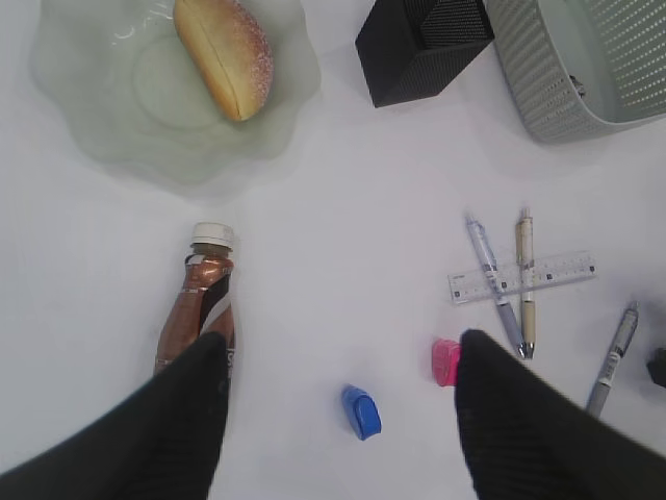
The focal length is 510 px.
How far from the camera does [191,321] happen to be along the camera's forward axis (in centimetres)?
37.8

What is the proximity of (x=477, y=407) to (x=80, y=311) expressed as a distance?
0.38m

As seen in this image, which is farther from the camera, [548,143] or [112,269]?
[548,143]

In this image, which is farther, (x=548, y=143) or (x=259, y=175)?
(x=548, y=143)

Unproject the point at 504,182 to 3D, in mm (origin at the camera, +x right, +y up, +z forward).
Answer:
(172, 51, 520)

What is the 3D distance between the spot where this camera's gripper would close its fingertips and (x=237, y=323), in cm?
32.9

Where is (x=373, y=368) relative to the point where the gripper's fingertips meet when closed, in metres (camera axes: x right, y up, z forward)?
(0.033, -0.088, 0.335)

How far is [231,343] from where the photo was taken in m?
0.39

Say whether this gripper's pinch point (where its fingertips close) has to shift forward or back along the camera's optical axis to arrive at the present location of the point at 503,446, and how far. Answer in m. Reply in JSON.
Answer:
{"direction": "back", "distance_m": 0.028}

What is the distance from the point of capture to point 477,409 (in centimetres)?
10.4

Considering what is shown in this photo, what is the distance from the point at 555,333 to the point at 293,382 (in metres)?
0.26

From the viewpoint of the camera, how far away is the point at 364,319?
1.513 feet

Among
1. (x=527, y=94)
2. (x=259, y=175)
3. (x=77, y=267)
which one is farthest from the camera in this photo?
(x=527, y=94)

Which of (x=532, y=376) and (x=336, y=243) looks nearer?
(x=532, y=376)

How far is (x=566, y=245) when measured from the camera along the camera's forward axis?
523 mm

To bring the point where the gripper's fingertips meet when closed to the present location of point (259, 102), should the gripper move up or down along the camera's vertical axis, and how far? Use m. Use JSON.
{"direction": "up", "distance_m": 0.141}

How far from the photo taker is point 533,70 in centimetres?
48.5

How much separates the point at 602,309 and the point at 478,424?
481mm

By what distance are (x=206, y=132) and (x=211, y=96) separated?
34 mm

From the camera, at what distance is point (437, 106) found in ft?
1.70

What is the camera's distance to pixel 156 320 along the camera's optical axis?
421 millimetres

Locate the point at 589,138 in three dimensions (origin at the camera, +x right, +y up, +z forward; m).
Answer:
(0.249, 0.093, 0.503)

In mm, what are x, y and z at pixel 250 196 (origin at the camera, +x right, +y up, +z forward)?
(-74, 33, 457)

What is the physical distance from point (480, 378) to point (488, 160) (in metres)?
0.45

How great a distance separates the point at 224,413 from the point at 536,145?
1.639ft

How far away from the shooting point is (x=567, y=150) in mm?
544

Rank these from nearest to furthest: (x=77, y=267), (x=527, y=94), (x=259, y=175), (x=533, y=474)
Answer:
1. (x=533, y=474)
2. (x=77, y=267)
3. (x=259, y=175)
4. (x=527, y=94)
